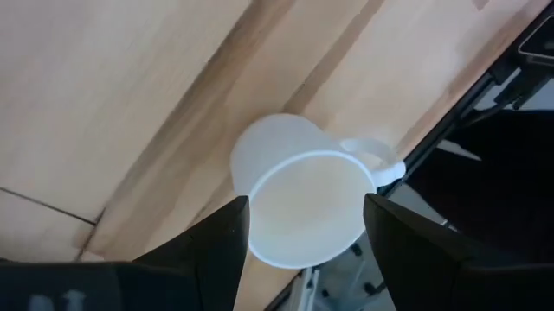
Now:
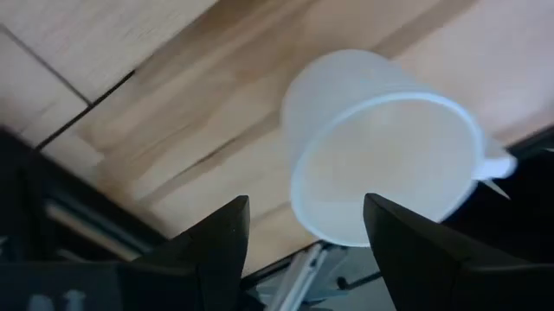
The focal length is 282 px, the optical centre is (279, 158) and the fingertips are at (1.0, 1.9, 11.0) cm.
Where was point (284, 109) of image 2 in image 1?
[232, 172]
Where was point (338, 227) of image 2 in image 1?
[296, 256]
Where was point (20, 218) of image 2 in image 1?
out of view
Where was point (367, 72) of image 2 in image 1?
[288, 133]
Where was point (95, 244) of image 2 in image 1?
out of view
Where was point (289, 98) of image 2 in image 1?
[233, 165]
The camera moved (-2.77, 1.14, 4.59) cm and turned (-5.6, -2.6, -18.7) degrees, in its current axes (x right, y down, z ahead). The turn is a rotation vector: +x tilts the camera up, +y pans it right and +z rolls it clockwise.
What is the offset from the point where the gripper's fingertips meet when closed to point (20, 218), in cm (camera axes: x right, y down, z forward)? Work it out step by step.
Same point in image 1: out of view, so can't triangulate
Depth ≈ 19.2 cm
Right of the camera ≈ -17.9 cm
Down from the camera ≈ 4.1 cm
Offset = (right, down, depth) − fingertips = (-17.9, 4.1, 19.2) − (1.0, 1.9, 11.0) = (-18.9, 2.2, 8.2) cm
Would the fingertips close on that exact spot? no
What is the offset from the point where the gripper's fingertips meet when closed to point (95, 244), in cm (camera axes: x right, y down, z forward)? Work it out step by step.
Same point in image 1: out of view, so can't triangulate
Depth ≈ 23.6 cm
Right of the camera ≈ -15.6 cm
Down from the camera ≈ 7.4 cm
Offset = (right, down, depth) − fingertips = (-15.6, 7.4, 23.6) − (1.0, 1.9, 11.0) = (-16.6, 5.5, 12.6) cm
Would the fingertips close on that exact spot? no
